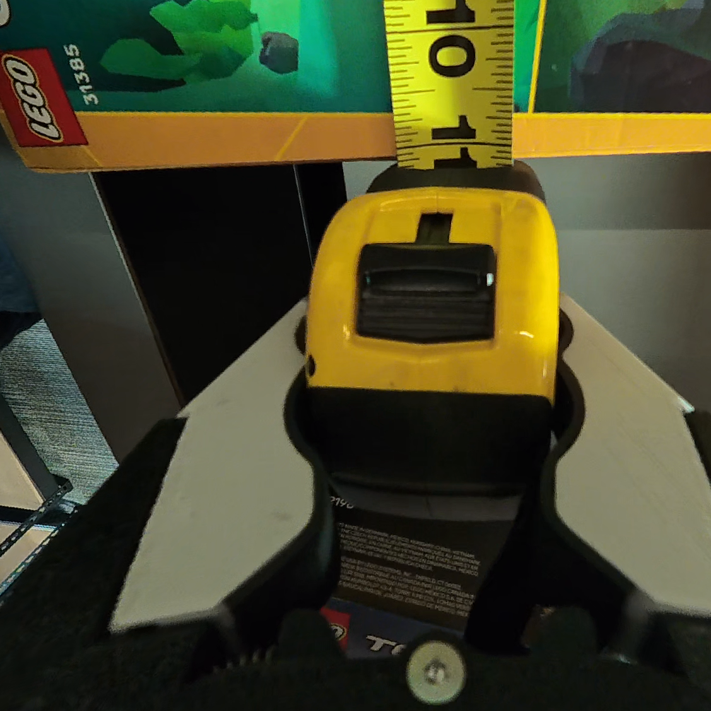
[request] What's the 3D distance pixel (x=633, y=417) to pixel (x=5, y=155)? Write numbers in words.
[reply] Two hundred seventy-eight millimetres
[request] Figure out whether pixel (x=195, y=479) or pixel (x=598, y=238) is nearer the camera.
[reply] Pixel (x=195, y=479)
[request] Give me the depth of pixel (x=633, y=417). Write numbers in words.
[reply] Eighty-two millimetres
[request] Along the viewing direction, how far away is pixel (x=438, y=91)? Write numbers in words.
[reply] One hundred twenty-one millimetres
